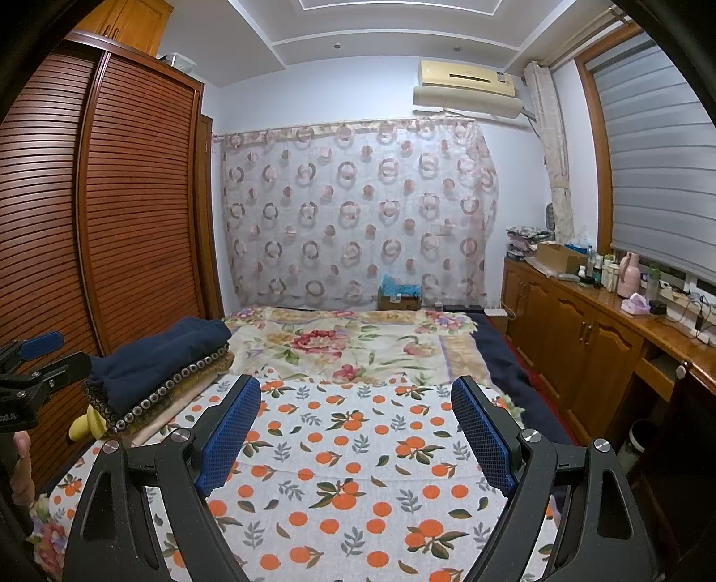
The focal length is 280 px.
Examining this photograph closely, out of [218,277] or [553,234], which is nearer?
[553,234]

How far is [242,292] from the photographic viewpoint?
8.149 feet

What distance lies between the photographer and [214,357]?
1.796 ft

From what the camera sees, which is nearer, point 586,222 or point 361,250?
point 586,222

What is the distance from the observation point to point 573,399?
1.108 metres

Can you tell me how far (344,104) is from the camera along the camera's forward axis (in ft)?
6.154

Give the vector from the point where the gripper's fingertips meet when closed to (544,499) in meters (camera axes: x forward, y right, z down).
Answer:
(-0.081, 0.048, 0.014)

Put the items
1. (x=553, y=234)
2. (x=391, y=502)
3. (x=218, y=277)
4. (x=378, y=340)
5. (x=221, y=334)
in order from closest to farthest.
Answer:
(x=391, y=502)
(x=221, y=334)
(x=378, y=340)
(x=553, y=234)
(x=218, y=277)

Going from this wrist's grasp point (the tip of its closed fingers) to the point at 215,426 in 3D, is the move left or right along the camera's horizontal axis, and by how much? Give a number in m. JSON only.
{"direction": "left", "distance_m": 0.048}

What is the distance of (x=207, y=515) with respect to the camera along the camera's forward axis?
4.7 cm

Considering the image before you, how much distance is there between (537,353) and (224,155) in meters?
2.973

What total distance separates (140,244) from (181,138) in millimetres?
608

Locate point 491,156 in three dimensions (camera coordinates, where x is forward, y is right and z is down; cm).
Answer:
(186.5, 108.1, -120.8)

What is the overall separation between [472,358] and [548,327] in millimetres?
832

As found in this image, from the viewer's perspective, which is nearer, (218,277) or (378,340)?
(378,340)

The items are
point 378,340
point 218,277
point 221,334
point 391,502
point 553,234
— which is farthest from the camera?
point 218,277

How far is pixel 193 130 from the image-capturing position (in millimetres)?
1120

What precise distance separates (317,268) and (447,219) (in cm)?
112.8

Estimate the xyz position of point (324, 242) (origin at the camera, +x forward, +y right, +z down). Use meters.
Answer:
(2.262, -0.264, -0.520)

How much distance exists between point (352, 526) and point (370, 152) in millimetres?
2273

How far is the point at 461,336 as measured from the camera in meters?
1.238

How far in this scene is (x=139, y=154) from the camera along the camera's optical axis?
0.809 metres

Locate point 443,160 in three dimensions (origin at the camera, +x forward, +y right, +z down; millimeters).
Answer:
(1926, 676, -1140)

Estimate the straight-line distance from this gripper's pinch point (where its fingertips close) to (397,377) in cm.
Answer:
86.7

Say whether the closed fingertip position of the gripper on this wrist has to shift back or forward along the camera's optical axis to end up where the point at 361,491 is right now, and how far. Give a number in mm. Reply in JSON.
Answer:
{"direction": "forward", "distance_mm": 156}

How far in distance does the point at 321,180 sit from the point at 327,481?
2.195 m

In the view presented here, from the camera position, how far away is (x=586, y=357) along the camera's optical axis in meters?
1.051
